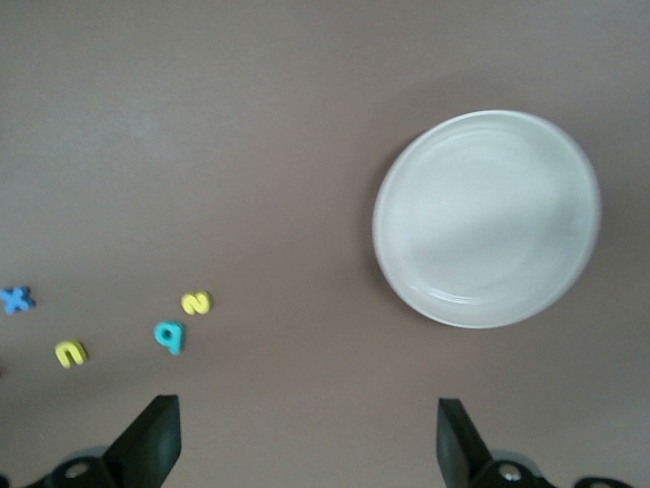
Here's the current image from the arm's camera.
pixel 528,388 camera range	44.8 centimeters
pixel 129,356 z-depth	45.2 centimeters
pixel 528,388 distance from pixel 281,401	25.9 centimeters
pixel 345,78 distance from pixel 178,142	15.9 centimeters
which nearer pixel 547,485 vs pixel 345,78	pixel 547,485
